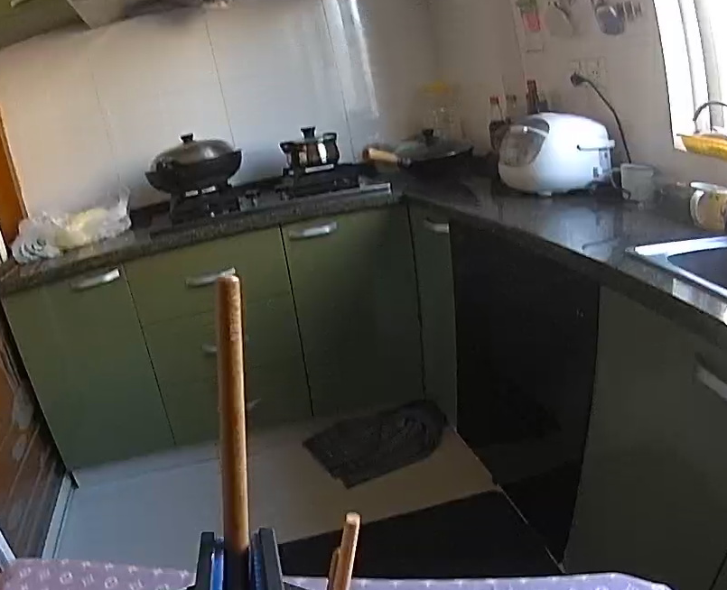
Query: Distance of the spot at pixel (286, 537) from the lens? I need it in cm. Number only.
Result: 141.8
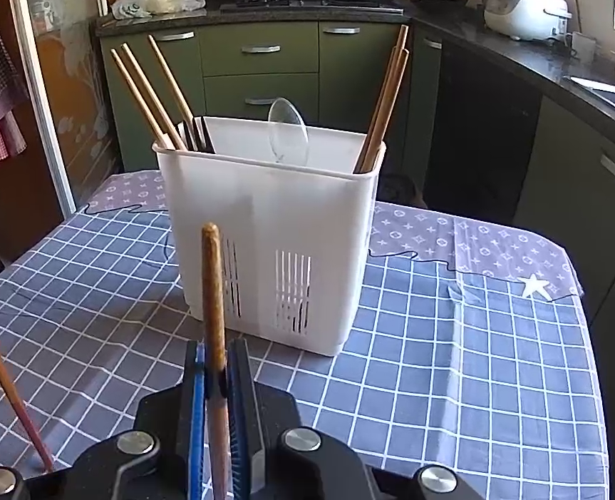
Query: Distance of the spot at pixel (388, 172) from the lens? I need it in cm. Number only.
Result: 204.2
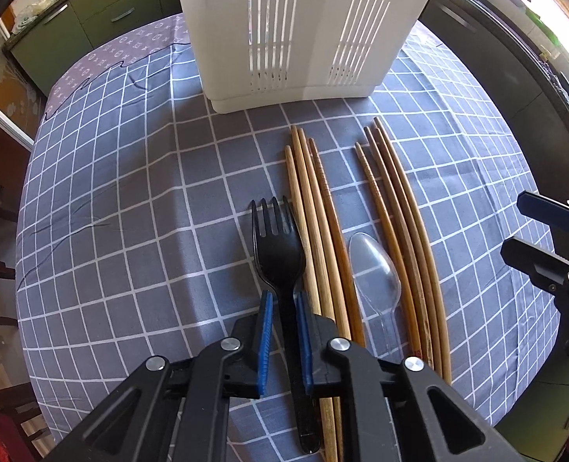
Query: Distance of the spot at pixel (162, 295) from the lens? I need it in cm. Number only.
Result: 12.6
